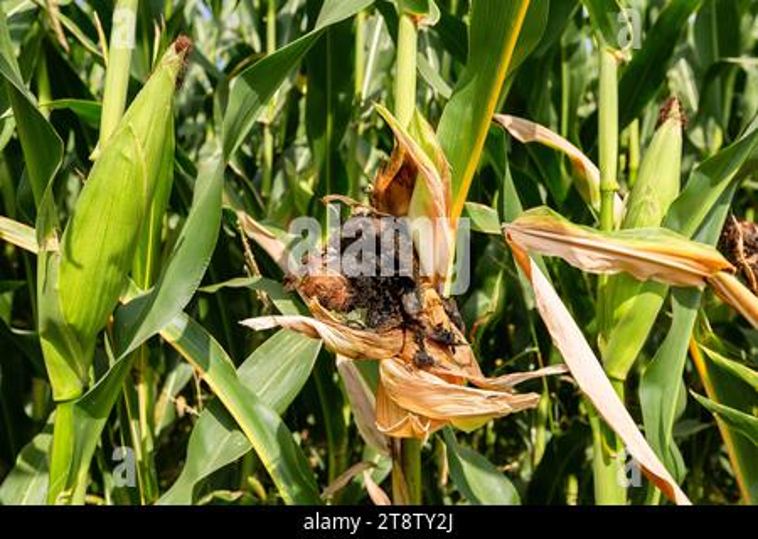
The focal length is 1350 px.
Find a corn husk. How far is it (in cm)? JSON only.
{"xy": [105, 231], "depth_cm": 94.9}
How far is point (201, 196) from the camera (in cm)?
101.3
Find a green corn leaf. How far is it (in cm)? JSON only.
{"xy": [140, 329], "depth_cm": 99.9}
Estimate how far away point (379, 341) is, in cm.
96.2
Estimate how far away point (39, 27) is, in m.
1.270
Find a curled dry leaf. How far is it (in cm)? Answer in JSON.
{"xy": [593, 376], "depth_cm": 95.2}
